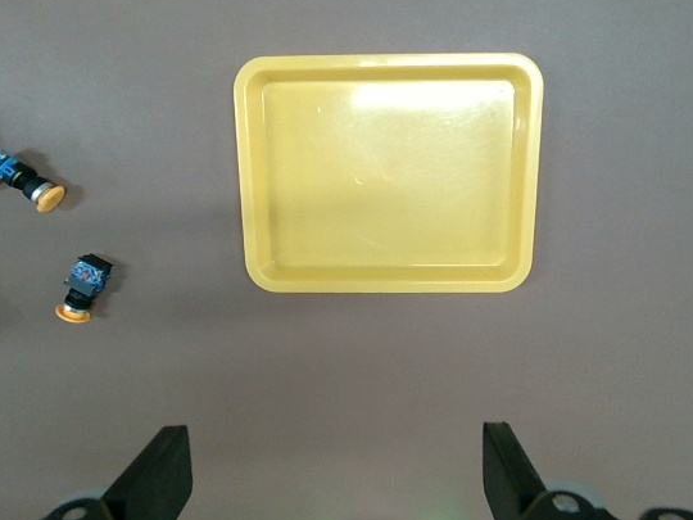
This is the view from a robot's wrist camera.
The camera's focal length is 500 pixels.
**How far away does pixel 524,18 sit from the point where this was shot? No need to be exact.**
Depth: 52 cm.

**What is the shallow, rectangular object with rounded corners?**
A yellow tray.

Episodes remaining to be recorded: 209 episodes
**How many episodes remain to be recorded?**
There are 209 episodes remaining to be recorded.

**From this vantage point, how far off is the yellow tray seen at 249,172? No need to be exact.**
Approximately 56 cm.

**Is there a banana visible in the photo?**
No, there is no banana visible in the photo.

**What's the camera depth reading for pixel 175,398? No need to be exact.**
I'd estimate 68 cm.

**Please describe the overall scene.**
An empty tray rests on a plain grey surface. Two small components with blue and black bodies and yellow-orange caps lie to its left, one of them cut off by the edge of the photo. Two dark gripper fingers are visible at the bottom.

